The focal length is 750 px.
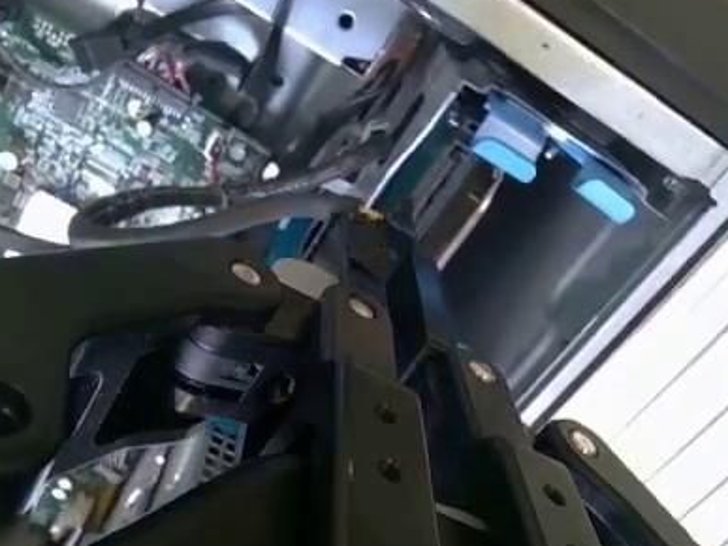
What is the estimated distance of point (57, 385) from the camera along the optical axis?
7.3 cm

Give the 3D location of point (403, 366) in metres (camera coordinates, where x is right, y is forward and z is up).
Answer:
(0.007, 0.130, -0.016)

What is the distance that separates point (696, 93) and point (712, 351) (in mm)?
269

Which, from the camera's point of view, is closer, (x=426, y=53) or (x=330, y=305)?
(x=330, y=305)

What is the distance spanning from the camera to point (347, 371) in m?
0.094

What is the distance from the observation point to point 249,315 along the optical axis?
105mm

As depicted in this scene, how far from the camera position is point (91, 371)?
0.091 metres

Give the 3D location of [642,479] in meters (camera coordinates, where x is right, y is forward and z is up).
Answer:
(0.167, 0.443, -0.124)

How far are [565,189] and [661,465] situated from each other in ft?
0.809

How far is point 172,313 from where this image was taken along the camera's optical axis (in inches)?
3.72

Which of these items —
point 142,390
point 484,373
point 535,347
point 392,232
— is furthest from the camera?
point 535,347

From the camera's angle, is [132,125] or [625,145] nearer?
[625,145]

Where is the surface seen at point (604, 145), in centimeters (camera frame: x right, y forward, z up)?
(6.1, 18.9, 3.2)

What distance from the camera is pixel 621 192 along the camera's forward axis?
189mm

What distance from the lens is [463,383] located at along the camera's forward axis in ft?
0.383

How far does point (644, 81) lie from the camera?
16.9 cm

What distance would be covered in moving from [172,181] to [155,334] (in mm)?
252

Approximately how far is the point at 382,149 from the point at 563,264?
0.238 ft

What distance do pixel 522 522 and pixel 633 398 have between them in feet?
1.178

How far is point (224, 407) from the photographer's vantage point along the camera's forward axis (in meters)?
0.105

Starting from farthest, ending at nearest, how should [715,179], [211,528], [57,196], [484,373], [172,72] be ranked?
[57,196] → [172,72] → [715,179] → [484,373] → [211,528]

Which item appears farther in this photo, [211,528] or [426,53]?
[426,53]

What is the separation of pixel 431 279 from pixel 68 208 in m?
0.242
